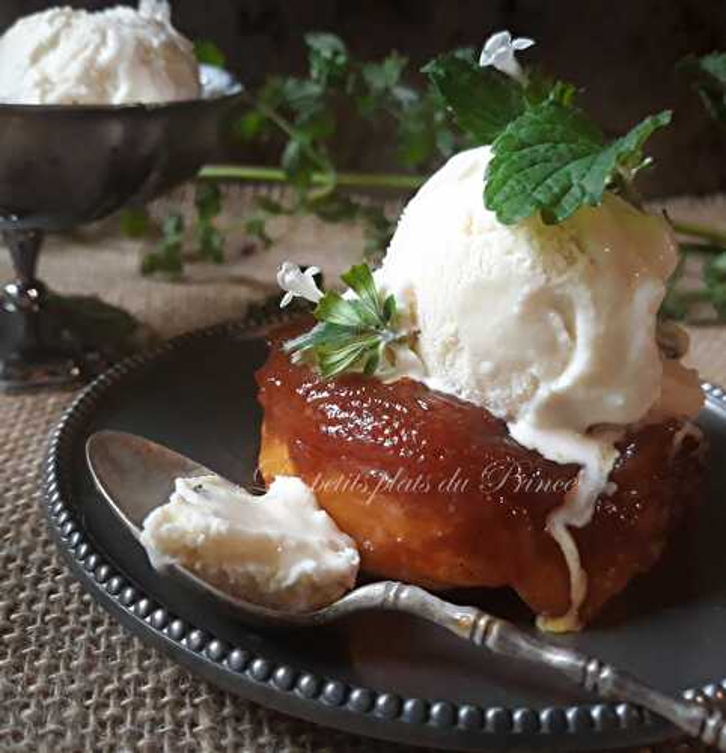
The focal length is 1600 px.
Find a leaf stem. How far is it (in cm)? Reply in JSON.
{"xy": [318, 176], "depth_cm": 53.2}
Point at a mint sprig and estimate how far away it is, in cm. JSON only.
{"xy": [536, 142], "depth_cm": 29.9}
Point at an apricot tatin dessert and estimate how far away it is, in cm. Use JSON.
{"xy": [497, 366], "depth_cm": 30.6}
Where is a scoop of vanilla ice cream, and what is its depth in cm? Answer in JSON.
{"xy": [539, 324], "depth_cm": 30.2}
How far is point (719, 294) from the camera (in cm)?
47.3
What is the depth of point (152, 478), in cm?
31.6
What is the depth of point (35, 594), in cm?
31.4
